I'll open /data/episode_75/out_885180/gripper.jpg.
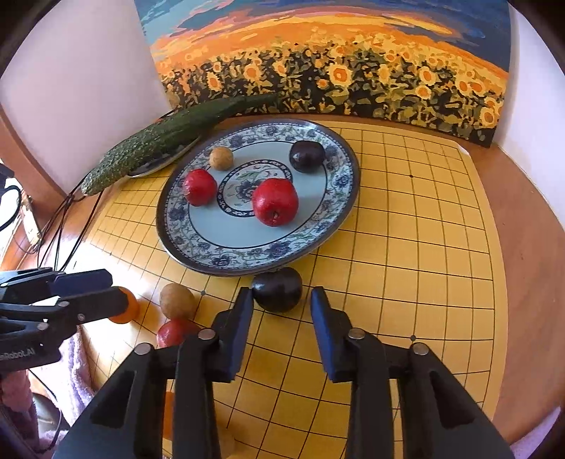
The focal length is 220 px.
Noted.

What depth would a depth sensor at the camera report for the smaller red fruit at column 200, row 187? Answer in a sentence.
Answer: The distance between the camera and the smaller red fruit at column 200, row 187 comes out to 6.3 inches.
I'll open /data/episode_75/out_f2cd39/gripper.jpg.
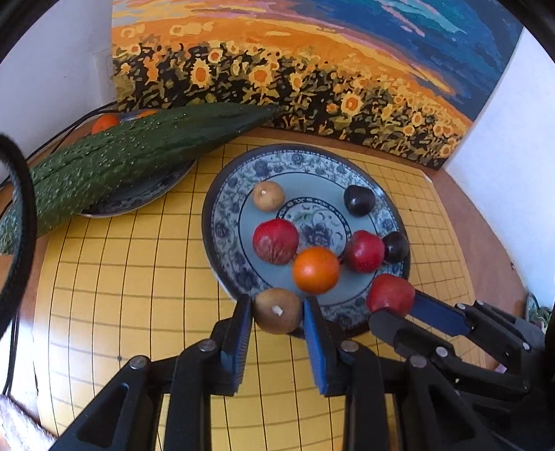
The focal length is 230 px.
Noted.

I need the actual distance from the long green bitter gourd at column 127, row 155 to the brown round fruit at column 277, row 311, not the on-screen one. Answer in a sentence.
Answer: Taking depth into account, the long green bitter gourd at column 127, row 155 and the brown round fruit at column 277, row 311 are 5.5 inches apart.
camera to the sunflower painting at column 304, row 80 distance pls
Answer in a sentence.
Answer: The distance between the lens and the sunflower painting at column 304, row 80 is 8.4 inches.
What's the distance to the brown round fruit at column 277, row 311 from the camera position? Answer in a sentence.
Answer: The brown round fruit at column 277, row 311 sits 4.2 inches from the camera.
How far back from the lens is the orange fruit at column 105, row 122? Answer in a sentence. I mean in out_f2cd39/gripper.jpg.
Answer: The camera depth at the orange fruit at column 105, row 122 is 6.4 inches.
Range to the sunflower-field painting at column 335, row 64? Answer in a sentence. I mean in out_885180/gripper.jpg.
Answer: The distance between the lens and the sunflower-field painting at column 335, row 64 is 7.2 inches.
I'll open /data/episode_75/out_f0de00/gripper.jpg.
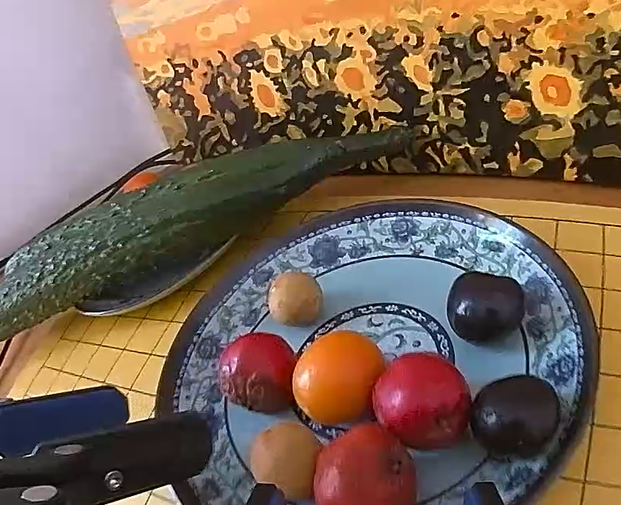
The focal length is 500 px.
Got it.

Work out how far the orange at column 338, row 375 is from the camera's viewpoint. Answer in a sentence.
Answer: The depth of the orange at column 338, row 375 is 6.4 inches.
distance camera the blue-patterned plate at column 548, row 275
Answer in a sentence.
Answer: The camera is separated from the blue-patterned plate at column 548, row 275 by 7.2 inches.
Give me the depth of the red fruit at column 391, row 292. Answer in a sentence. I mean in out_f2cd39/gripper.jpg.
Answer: The distance between the lens and the red fruit at column 391, row 292 is 4.7 inches.
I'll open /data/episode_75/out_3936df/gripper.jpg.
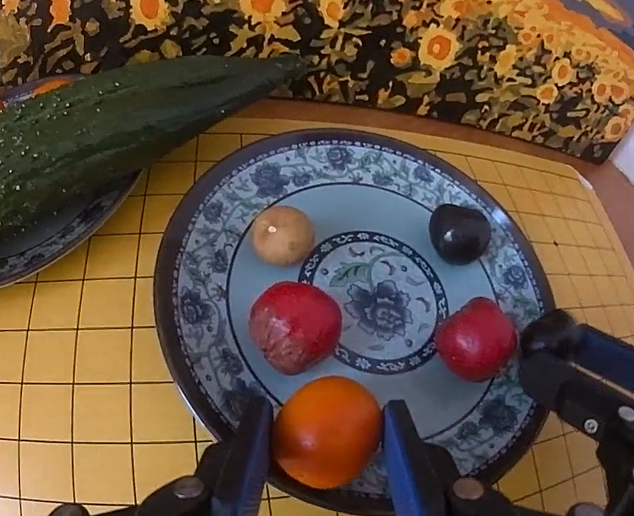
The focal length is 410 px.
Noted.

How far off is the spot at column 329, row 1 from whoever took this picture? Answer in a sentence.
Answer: Seen from the camera, the spot at column 329, row 1 lies at a depth of 7.8 inches.
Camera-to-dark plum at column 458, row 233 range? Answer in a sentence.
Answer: The distance from the camera to the dark plum at column 458, row 233 is 6.9 inches.
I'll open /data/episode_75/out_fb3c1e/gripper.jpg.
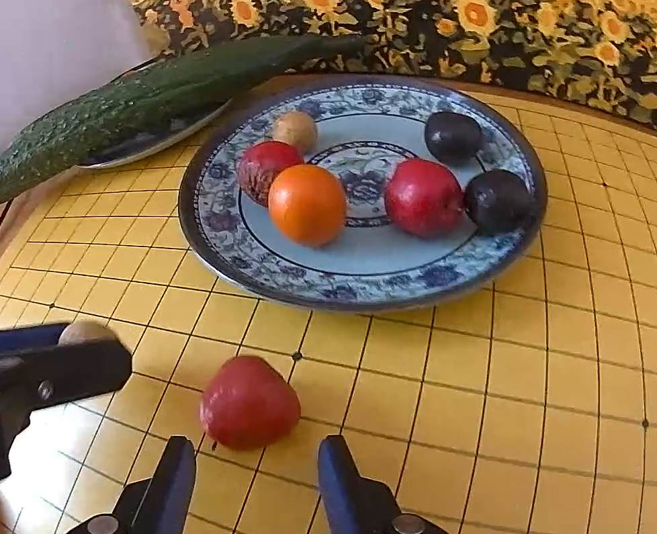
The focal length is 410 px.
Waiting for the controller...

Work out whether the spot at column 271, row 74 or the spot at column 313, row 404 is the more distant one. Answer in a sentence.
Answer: Of the spot at column 271, row 74 and the spot at column 313, row 404, the one sitting further away is the spot at column 271, row 74.
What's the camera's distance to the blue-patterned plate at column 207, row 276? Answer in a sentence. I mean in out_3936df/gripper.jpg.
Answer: The camera sees the blue-patterned plate at column 207, row 276 at a depth of 6.1 inches.
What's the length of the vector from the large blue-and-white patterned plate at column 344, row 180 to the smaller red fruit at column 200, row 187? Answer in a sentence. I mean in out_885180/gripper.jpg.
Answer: The 3D distance between the large blue-and-white patterned plate at column 344, row 180 and the smaller red fruit at column 200, row 187 comes to 4.4 inches.
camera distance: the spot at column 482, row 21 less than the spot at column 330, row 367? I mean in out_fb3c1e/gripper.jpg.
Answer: No.
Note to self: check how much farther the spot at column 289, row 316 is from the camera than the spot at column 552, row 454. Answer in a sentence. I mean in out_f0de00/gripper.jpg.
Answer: The spot at column 289, row 316 is farther from the camera than the spot at column 552, row 454 by 3.2 inches.
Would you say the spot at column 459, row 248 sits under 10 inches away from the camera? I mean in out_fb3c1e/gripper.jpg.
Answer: Yes.
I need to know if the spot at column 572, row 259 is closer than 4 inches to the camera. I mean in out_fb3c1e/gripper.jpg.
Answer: No.
